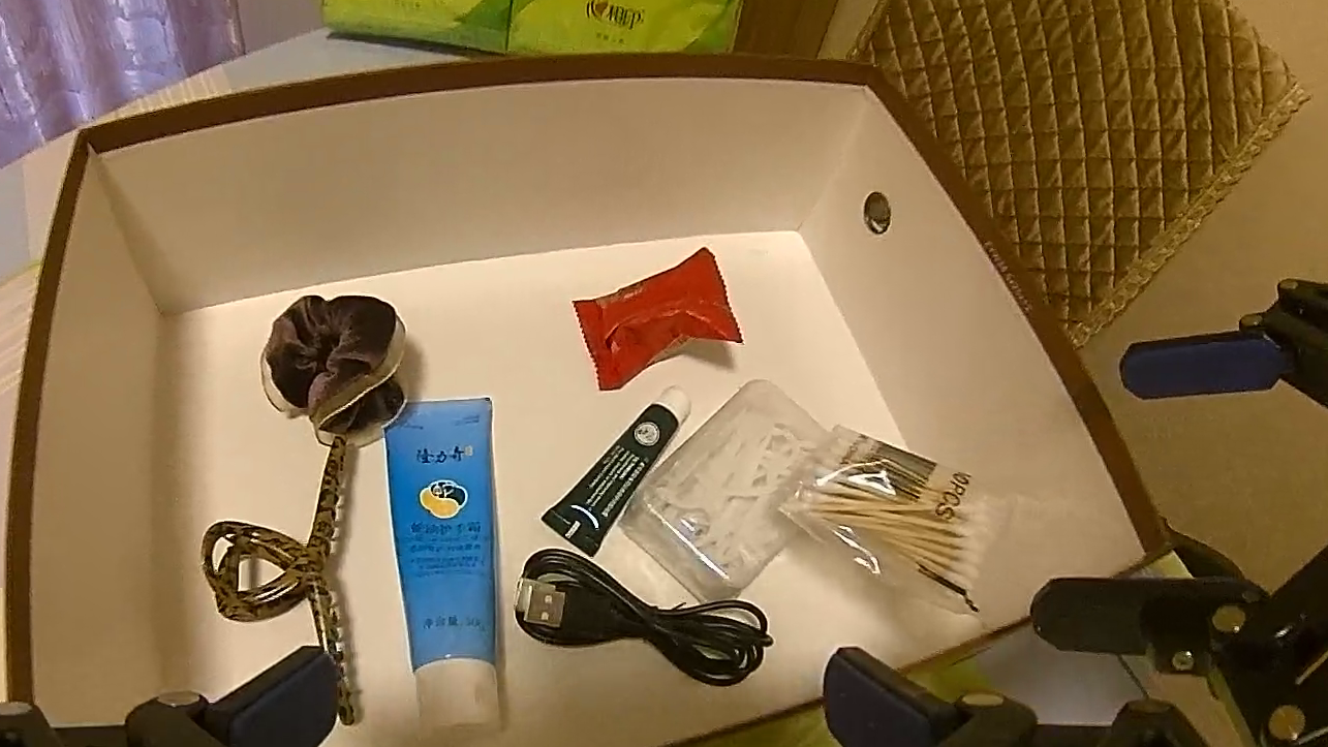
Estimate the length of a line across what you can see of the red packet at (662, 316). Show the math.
Physical size ≈ 6.6 cm
Edge pixels: (585, 346), (726, 293)
Size in the image = √((726 - 585)² + (346 - 293)²) = 151 px
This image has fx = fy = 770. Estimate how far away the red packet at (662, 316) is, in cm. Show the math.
Distance = focal length · physical size / size in the image = 770 · 6.6 / 151 = 33.7 cm
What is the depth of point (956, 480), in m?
0.24
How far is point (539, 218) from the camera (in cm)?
33.8
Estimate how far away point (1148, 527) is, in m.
0.21
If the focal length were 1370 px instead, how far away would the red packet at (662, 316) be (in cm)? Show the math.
Distance = focal length · physical size / size in the image = 1370 · 6.6 / 151 = 59.9 cm
